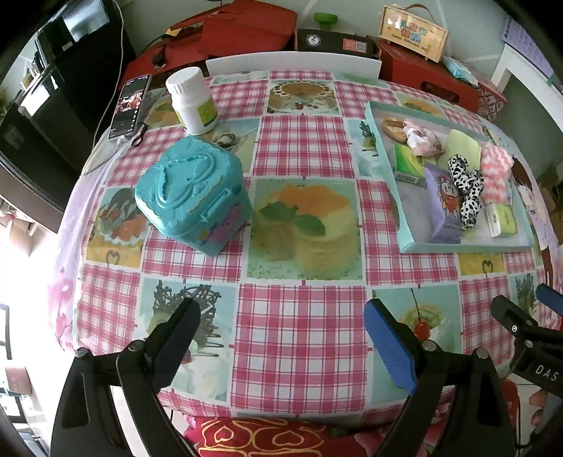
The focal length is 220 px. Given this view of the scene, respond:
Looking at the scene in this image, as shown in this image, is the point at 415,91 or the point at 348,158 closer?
the point at 348,158

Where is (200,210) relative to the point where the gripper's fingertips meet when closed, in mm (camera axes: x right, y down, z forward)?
(-55, -56, 9)

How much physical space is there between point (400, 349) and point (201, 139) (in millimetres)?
195

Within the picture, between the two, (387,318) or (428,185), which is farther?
(428,185)

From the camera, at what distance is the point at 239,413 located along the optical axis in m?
0.150

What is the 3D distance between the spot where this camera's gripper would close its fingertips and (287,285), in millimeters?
69

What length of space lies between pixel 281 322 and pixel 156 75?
760 millimetres

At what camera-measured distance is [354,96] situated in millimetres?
302

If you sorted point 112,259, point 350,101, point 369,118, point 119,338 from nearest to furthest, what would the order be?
point 119,338 < point 112,259 < point 369,118 < point 350,101

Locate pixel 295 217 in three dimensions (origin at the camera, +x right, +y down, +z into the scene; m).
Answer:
(0.015, -0.025, 0.223)

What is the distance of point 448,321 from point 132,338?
34.6 cm

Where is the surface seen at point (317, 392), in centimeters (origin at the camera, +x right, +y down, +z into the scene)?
(3.3, 13.3, 15.5)

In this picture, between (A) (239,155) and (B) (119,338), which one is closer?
(B) (119,338)

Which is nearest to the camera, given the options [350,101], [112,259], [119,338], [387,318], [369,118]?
[387,318]

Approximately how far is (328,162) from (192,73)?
8.40 inches

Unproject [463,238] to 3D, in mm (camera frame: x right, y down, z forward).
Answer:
(229, -4, 198)

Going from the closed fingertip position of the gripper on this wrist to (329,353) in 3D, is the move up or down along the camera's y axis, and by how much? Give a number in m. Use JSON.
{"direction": "down", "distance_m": 0.065}

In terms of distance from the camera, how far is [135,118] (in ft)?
0.975

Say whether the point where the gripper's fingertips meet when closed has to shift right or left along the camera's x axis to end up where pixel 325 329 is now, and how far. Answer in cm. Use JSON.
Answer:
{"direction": "right", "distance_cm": 4.1}

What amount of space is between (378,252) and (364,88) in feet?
1.072

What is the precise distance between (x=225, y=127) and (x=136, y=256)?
0.223m

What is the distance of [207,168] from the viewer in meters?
0.145

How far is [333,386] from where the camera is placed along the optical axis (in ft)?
0.513

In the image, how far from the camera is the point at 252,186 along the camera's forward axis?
240 mm

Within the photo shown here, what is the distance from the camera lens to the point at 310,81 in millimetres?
318

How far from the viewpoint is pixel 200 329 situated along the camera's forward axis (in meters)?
0.186

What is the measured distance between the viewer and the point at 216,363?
172 mm
